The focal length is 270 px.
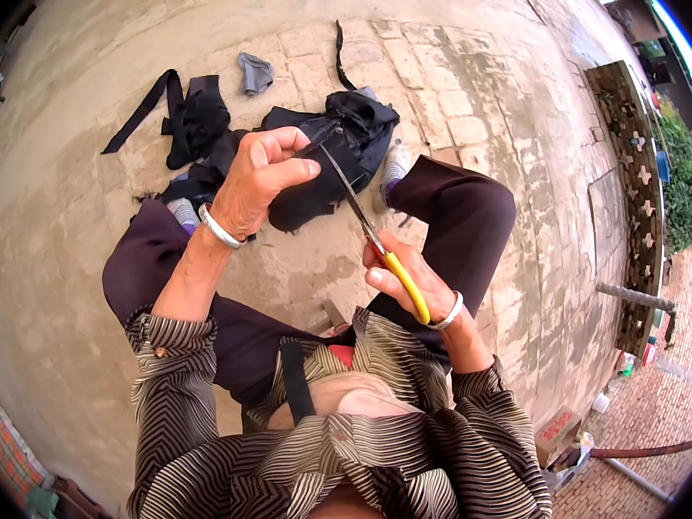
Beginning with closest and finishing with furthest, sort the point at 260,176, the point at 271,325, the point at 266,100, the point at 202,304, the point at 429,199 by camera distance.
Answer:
the point at 260,176 < the point at 202,304 < the point at 271,325 < the point at 429,199 < the point at 266,100

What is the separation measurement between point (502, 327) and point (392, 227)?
2.366 ft

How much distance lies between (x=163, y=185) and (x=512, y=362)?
5.481ft

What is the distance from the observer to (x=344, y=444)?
0.657ft

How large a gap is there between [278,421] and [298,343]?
0.430 ft

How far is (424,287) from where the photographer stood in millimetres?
276

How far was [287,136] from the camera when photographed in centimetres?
21.9

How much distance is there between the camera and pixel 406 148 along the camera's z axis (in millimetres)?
801

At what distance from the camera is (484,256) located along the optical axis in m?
0.39

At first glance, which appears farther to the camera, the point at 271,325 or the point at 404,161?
the point at 404,161

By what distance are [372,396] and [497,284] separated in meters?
0.90

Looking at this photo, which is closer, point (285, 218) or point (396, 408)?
point (396, 408)

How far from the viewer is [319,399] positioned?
321 millimetres

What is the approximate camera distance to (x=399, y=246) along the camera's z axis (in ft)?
0.96

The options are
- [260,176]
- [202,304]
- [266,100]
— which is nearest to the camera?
[260,176]

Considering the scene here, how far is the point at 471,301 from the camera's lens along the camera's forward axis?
0.42 metres

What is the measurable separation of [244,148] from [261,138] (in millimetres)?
17

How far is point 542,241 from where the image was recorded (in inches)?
41.24

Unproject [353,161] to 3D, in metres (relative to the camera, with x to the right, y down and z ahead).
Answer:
(0.007, -0.094, 0.245)

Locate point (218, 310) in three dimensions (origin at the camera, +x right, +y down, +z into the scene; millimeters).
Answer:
(-194, 78, 368)

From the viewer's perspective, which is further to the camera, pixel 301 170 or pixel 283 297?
pixel 283 297

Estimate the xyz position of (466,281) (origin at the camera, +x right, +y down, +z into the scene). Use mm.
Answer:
(201, 36, 409)

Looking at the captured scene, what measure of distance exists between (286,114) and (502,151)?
861 millimetres
